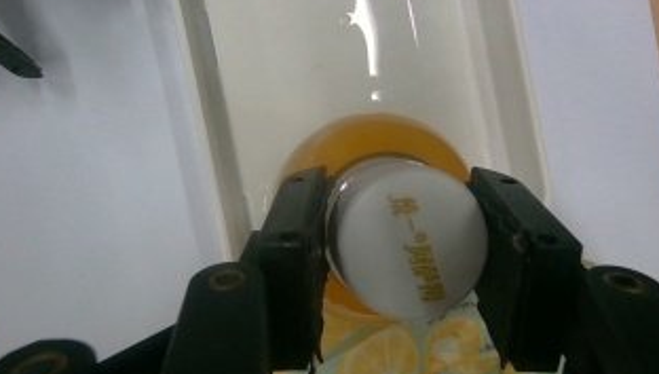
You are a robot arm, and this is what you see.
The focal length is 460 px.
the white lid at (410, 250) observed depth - 0.088m
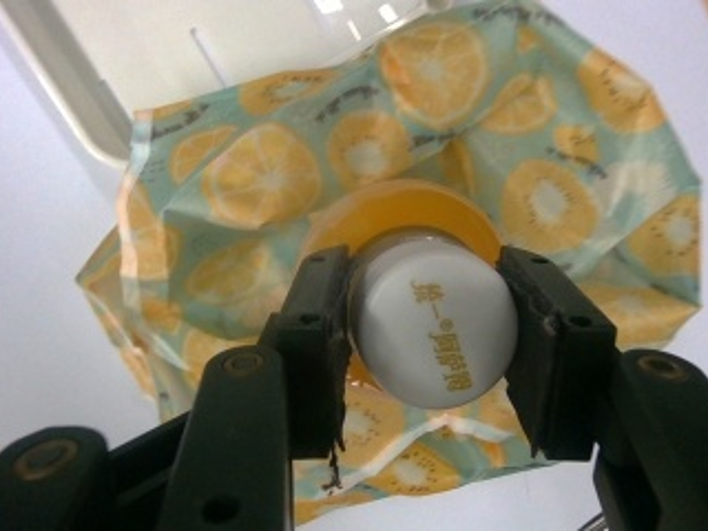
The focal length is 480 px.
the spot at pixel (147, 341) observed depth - 0.243m
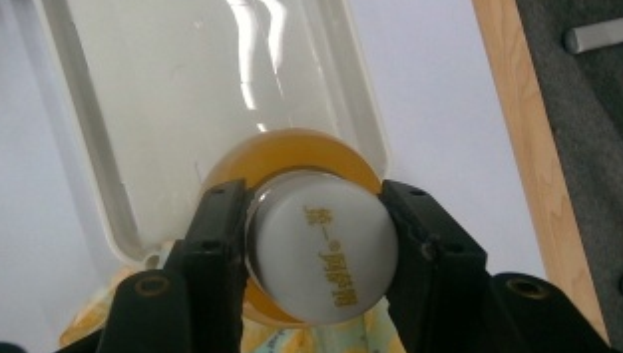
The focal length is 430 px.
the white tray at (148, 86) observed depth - 0.303m
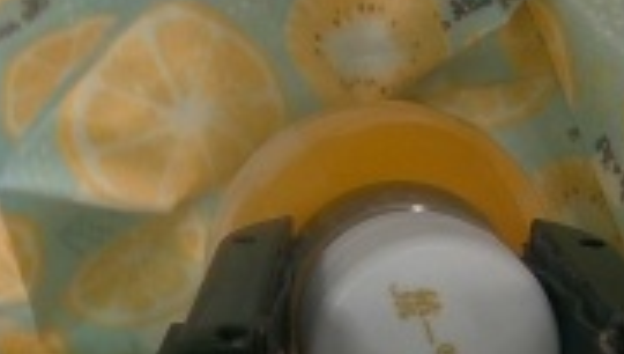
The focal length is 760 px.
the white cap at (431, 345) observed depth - 0.087m
